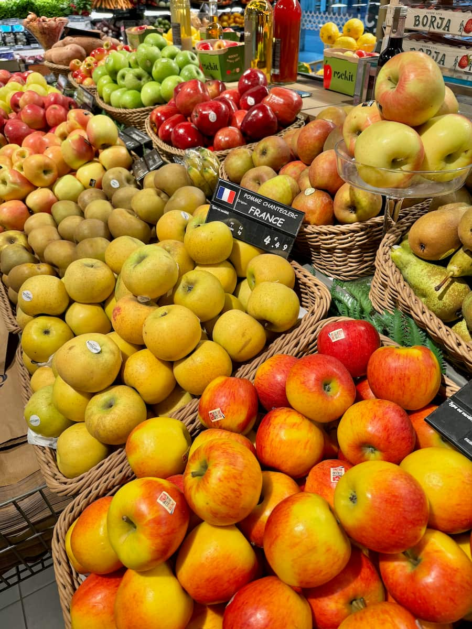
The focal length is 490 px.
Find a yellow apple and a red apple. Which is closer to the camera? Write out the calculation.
Yellow apple: pixel (78, 451), depth ≈ 52.7 cm
Red apple: pixel (379, 509), depth ≈ 35.7 cm
Depths: 35.7 < 52.7
Closer to the camera: red apple
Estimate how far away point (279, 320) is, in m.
0.569
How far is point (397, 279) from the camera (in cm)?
55.3
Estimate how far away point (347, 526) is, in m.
0.373
